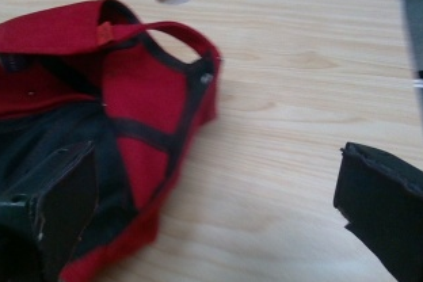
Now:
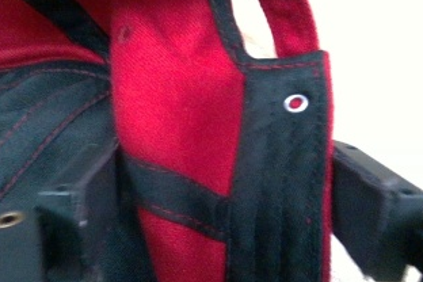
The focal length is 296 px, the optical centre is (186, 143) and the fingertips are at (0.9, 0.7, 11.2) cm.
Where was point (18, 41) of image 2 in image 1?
[53, 95]
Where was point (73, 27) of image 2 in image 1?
[80, 86]
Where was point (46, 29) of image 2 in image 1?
[66, 88]
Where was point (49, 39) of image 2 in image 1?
[68, 93]
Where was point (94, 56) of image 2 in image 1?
[93, 97]
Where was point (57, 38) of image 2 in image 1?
[72, 92]
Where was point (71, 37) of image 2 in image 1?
[79, 90]
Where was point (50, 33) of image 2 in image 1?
[69, 89]
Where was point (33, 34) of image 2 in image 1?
[60, 91]
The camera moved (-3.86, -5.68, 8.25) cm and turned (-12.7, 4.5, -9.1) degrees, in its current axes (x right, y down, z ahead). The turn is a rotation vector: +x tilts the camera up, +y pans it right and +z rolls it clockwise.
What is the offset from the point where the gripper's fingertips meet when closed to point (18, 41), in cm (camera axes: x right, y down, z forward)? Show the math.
In image 1: (53, 95)
Lens distortion: small
With the camera's turn undone = (53, 95) rotated by (12.7, -4.5, 9.1) degrees = (29, -5)
Shift in y = -5 − 41 = -46 px
Pixels from centre = -5 − 143 = -148 px
Depth = (focal length × move down − pixels from centre × move ahead) ÷ shift = (296 × (-5.68) − (-148) × 8.25) ÷ (-46) = (-1681.28 − (-1221)) ÷ (-46) = -460.28 ÷ (-46) = 10.0 cm
Right of the camera = (x − centre x) × depth ÷ focal length = (18 − 186) × 10.0 ÷ 296 = -5.7 cm
Down from the camera = (y − centre y) × depth ÷ focal length = (41 − 143) × 10.0 ÷ 296 = -3.4 cm
Offset = (right, down, depth) − fingertips = (-5.7, -3.4, 10.0) − (0.9, 0.7, 11.2) = (-6.6, -4.1, -1.2) cm
Between the fingers? no
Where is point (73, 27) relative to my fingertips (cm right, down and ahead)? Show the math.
In image 1: (80, 86)
Lens distortion: small
With the camera's turn undone = (80, 86) rotated by (12.7, -4.5, 9.1) degrees = (60, -10)
Shift in y = -10 − 27 = -37 px
Pixels from centre = -10 − 143 = -153 px
Depth = (focal length × move down − pixels from centre × move ahead) ÷ shift = (296 × (-5.68) − (-153) × 8.25) ÷ (-37) = (-1681.28 − (-1262.25)) ÷ (-37) = -419.03 ÷ (-37) = 11.3 cm
Right of the camera = (x − centre x) × depth ÷ focal length = (73 − 186) × 11.3 ÷ 296 = -4.3 cm
Down from the camera = (y − centre y) × depth ÷ focal length = (27 − 143) × 11.3 ÷ 296 = -4.4 cm
Offset = (right, down, depth) − fingertips = (-4.3, -4.4, 11.3) − (0.9, 0.7, 11.2) = (-5.2, -5.1, 0.1) cm
Between the fingers? no
